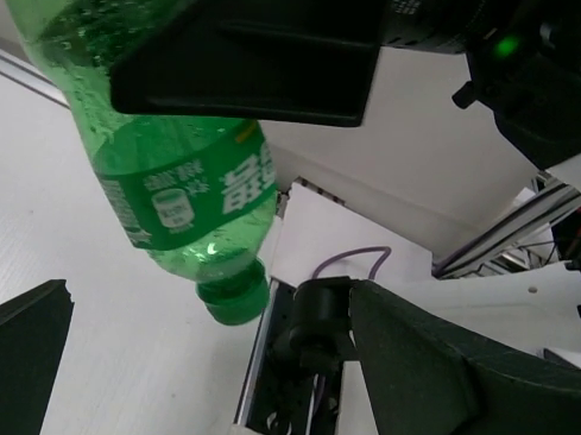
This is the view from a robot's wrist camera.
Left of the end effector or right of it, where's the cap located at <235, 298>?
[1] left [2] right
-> 2
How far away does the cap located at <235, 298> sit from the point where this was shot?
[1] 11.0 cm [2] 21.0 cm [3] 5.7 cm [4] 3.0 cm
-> 2
